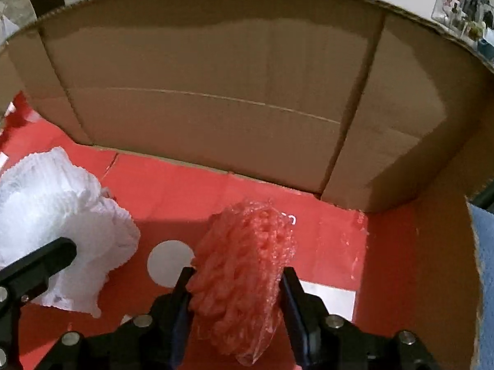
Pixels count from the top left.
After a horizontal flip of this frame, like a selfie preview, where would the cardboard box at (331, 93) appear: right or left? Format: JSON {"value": "left"}
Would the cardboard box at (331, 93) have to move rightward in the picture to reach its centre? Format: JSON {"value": "no"}
